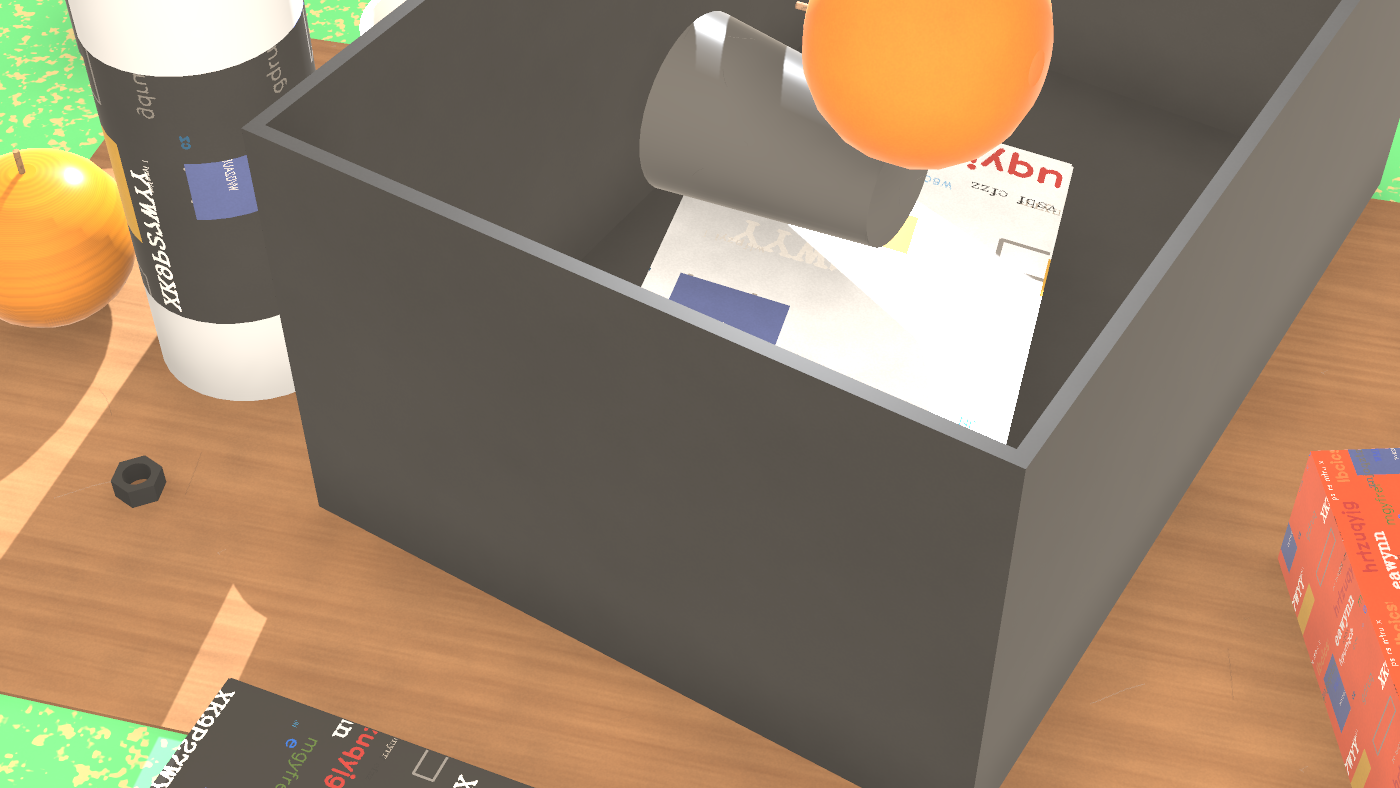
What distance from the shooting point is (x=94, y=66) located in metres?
0.670

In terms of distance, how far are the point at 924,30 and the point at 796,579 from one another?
0.564ft

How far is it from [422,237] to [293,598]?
0.554 feet

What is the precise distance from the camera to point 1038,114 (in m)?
0.882

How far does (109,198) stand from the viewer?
30.28 inches

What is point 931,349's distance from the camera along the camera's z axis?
71.6 cm

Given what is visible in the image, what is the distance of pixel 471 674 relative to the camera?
0.673 m

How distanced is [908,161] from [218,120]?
0.229m

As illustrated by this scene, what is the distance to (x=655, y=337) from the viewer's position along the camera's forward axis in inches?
21.93

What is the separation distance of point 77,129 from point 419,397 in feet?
1.065

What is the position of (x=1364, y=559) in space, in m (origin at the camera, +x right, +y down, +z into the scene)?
(0.208, 0.052, 0.634)

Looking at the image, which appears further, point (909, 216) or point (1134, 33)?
point (1134, 33)

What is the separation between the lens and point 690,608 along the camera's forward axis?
2.074ft

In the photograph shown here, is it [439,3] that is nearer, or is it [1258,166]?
[1258,166]

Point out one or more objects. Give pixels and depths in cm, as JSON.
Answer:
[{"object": "nut", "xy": [135, 473], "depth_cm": 73.3}]

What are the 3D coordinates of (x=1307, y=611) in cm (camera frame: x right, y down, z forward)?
(20.3, 7.3, 67.7)

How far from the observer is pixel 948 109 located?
627 mm

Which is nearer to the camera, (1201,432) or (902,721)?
(902,721)
